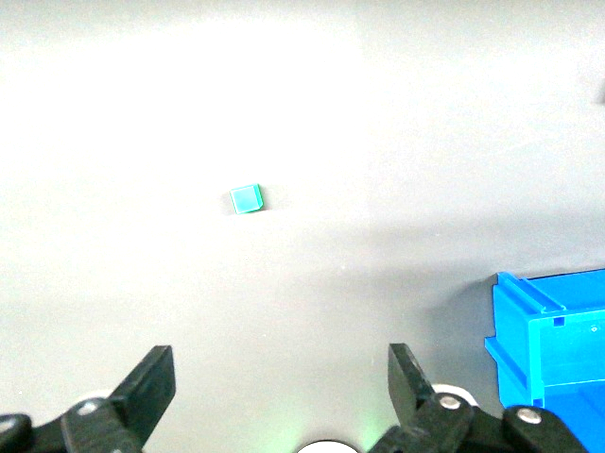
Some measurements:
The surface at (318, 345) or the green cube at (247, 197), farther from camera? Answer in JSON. {"estimate": "surface at (318, 345)"}
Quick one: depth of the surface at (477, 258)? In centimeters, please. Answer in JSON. {"estimate_cm": 59}
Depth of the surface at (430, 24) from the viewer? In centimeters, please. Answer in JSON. {"estimate_cm": 51}
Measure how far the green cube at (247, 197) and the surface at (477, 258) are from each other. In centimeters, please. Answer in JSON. {"estimate_cm": 38}
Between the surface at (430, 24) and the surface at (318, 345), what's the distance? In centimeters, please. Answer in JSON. {"estimate_cm": 53}
